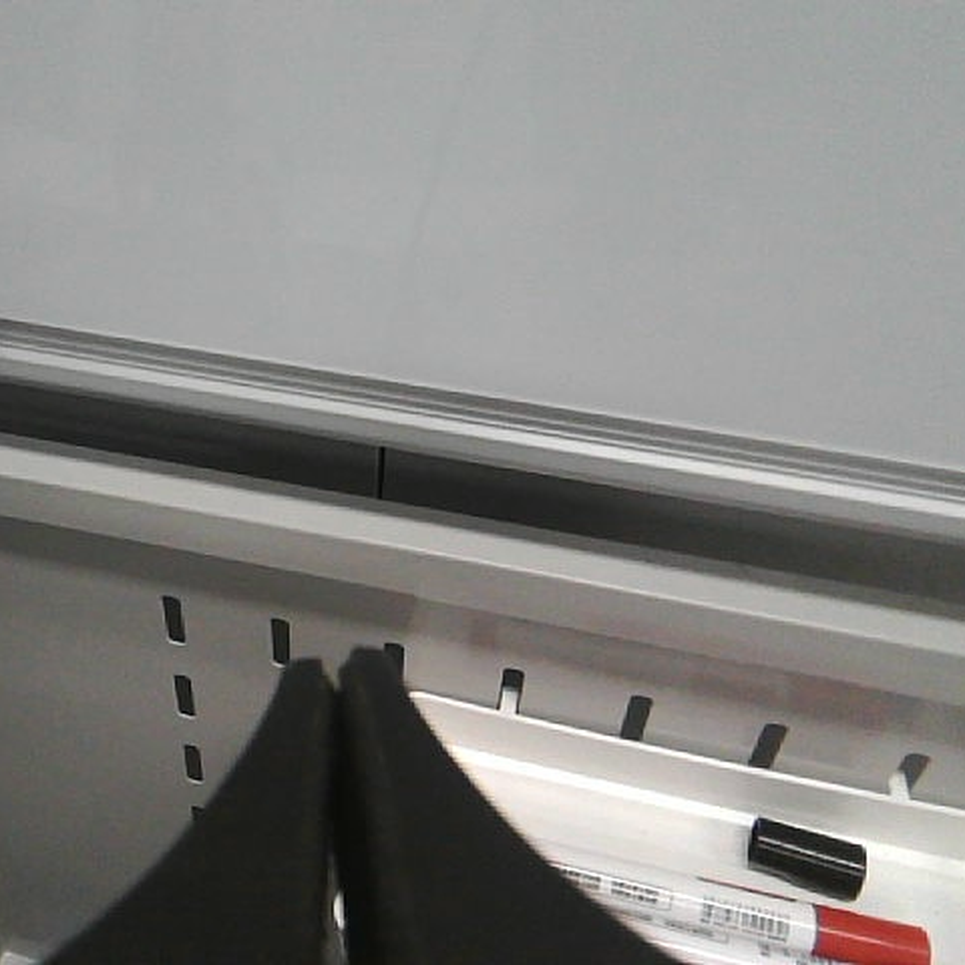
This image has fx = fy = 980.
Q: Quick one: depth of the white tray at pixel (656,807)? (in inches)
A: approx. 13.1in
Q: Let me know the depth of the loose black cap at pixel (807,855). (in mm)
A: approx. 313mm
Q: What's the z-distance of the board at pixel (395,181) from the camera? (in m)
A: approx. 0.232m
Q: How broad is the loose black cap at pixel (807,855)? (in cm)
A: approx. 1.7cm
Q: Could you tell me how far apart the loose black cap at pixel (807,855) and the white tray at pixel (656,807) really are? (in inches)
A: approx. 1.8in
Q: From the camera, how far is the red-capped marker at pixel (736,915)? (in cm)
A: approx. 29.9cm
